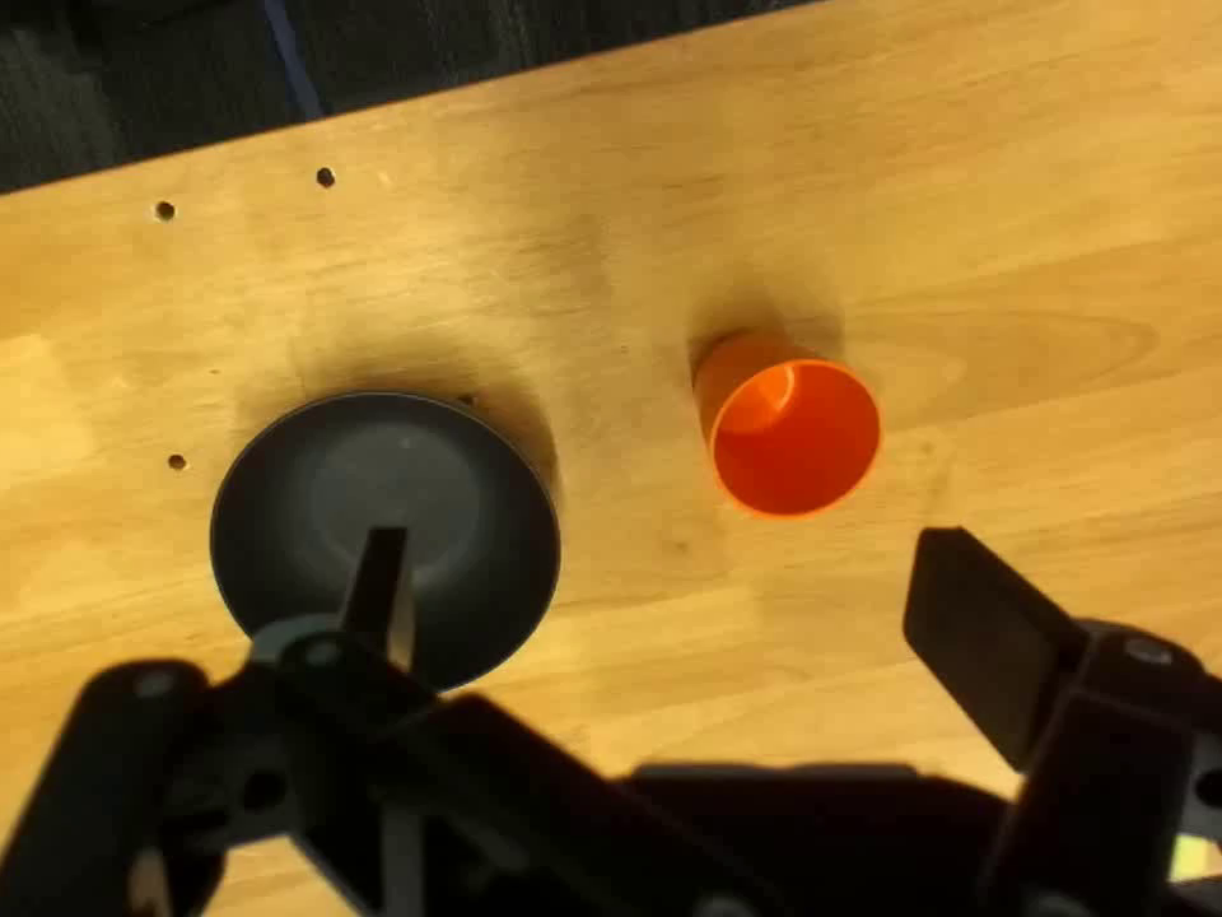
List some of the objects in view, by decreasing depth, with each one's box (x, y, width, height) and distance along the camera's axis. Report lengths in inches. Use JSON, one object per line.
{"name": "black bowl", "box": [210, 391, 350, 299], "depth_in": 20.3}
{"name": "orange cup", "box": [694, 332, 187, 186], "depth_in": 19.0}

